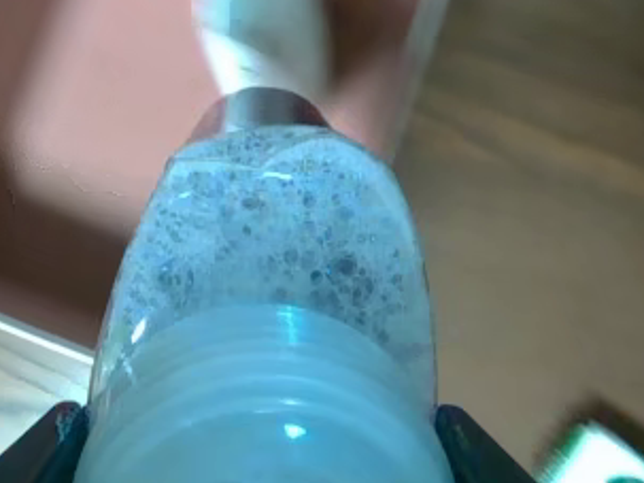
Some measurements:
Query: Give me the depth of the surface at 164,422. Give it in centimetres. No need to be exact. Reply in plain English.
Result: It's 7 cm away.
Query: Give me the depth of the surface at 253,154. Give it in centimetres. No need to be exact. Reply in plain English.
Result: It's 11 cm away.
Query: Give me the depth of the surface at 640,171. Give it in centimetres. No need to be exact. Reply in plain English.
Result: It's 35 cm away.
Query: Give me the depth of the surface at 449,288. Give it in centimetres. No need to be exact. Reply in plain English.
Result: It's 35 cm away.
